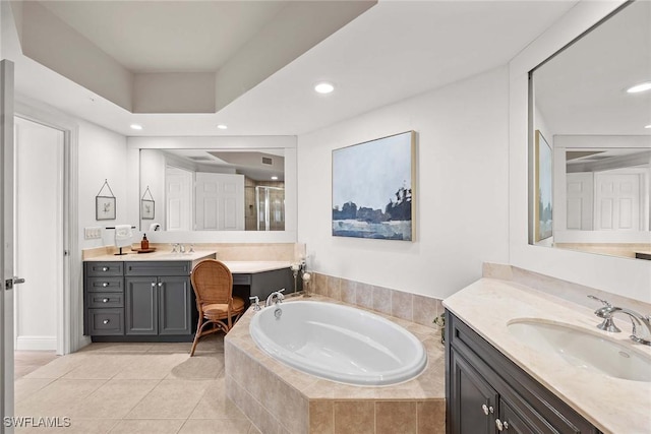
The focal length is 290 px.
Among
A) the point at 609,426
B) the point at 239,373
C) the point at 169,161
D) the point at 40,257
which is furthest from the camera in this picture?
the point at 169,161

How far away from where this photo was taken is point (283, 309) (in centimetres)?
264

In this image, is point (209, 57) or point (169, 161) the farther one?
point (169, 161)

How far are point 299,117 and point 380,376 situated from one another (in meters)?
2.27

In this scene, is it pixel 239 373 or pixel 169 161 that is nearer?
pixel 239 373

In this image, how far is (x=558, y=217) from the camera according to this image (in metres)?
1.46

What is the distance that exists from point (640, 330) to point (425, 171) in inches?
59.2

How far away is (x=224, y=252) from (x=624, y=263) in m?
3.40

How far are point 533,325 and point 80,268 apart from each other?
372cm

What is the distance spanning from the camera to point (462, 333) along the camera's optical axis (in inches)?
50.1

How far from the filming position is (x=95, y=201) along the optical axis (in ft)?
9.97

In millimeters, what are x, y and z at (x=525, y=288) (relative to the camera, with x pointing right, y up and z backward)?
(1149, -409, -1654)

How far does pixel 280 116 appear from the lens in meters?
2.75

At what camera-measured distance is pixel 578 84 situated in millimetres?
1395

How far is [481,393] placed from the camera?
1.12m

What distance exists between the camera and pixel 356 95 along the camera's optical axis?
2.26 m

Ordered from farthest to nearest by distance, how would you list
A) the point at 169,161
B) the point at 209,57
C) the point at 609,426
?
the point at 169,161, the point at 209,57, the point at 609,426

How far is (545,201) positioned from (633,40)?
0.75m

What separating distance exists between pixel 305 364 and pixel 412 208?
139 centimetres

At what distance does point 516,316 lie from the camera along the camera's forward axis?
1224mm

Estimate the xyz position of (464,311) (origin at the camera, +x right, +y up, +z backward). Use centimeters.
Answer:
(61, -42, -127)

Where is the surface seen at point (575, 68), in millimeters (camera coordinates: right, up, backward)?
(1223, 727, -1409)

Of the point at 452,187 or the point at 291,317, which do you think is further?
the point at 291,317
